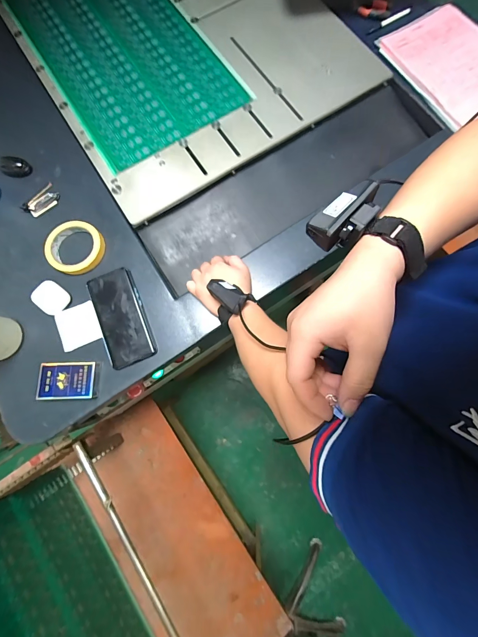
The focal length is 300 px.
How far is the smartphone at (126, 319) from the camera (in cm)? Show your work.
Opposite edges: (105, 273), (136, 363)
Real size across the view: about 16.6 cm
Size in pixels = sqrt((136 - 105)^2 + (363 - 273)^2) = 95 px
Depth = focal length * real size / size in pixels = 300 * 16.6 / 95 = 52.4 cm
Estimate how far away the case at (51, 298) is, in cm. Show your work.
Opposite edges: (38, 285), (64, 310)
Real size across the view: about 6.3 cm
Size in pixels = sqrt((64 - 38)^2 + (310 - 285)^2) = 36 px
Depth = focal length * real size / size in pixels = 300 * 6.3 / 36 = 52.5 cm
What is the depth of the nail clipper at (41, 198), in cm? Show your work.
Opposite edges: (22, 209), (52, 184)
Real size across the view: about 7.7 cm
Size in pixels = sqrt((52 - 22)^2 + (209 - 184)^2) = 39 px
Depth = focal length * real size / size in pixels = 300 * 7.7 / 39 = 59.2 cm
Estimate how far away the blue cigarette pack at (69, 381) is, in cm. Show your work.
Opposite edges: (38, 382), (95, 381)
Real size across the view: about 9.4 cm
Size in pixels = sqrt((95 - 38)^2 + (382 - 381)^2) = 57 px
Depth = focal length * real size / size in pixels = 300 * 9.4 / 57 = 49.5 cm
